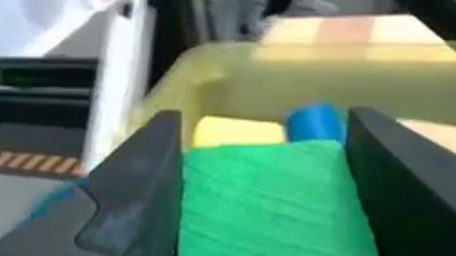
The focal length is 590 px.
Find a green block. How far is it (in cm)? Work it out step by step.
Position in the image: (275, 247)
Opposite edges: (181, 230), (368, 222)
Apparent size = √((368 - 181)² + (230 - 222)²) = 187 px
Actual size ≈ 2.9 cm
Distance = focal length · actual size / apparent size = 590 · 2.9 / 187 = 9.1 cm
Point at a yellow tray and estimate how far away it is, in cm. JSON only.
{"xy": [238, 80], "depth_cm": 34.7}
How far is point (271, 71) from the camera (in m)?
0.34
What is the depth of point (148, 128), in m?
0.10
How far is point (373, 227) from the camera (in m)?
0.09
